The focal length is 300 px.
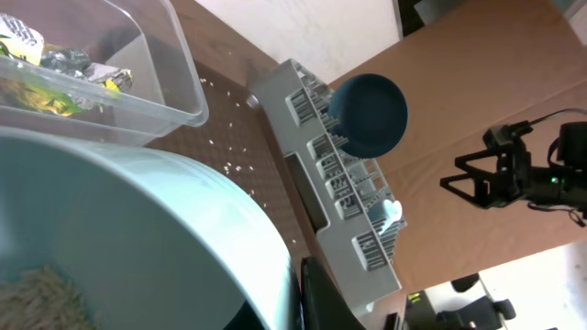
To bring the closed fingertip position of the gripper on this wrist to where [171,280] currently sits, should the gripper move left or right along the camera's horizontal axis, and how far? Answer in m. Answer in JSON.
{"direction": "left", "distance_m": 0.050}

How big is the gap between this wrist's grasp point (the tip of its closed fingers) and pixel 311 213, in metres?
0.46

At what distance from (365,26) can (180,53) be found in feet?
2.63

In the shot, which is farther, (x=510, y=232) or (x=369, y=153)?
(x=510, y=232)

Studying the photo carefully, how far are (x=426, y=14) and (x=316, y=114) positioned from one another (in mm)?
770

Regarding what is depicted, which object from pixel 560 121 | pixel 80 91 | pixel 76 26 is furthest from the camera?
pixel 560 121

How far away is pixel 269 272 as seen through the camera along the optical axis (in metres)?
0.07

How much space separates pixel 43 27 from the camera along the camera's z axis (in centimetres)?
22.1

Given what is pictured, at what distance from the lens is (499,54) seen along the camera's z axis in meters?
0.94

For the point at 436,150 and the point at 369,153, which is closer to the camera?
the point at 369,153

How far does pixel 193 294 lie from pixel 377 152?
640mm

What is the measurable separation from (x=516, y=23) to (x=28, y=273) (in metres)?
1.23

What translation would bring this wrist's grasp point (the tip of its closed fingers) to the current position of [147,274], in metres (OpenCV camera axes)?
(-0.060, 0.011, 0.025)

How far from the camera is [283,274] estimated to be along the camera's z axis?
0.08m

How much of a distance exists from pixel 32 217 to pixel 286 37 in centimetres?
76.2

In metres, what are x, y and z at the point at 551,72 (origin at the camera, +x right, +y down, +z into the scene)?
(0.765, -0.277, 0.881)

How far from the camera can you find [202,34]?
0.52m

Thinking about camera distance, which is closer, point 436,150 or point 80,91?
point 80,91

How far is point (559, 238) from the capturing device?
87.0cm

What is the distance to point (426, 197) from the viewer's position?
1025 mm

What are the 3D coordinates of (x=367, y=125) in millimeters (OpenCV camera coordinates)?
(178, -100, 741)

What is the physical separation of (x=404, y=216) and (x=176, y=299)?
40.81 inches

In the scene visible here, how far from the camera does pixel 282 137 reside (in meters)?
0.56

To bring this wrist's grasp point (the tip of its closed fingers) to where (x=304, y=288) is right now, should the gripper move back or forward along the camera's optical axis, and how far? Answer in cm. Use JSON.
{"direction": "back", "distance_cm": 2.1}

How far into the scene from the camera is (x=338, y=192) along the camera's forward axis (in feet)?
1.77

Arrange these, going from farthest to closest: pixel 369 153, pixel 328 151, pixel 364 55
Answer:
pixel 364 55
pixel 369 153
pixel 328 151

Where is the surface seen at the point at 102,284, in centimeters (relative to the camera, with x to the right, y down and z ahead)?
(-7.8, 4.8, 11.9)
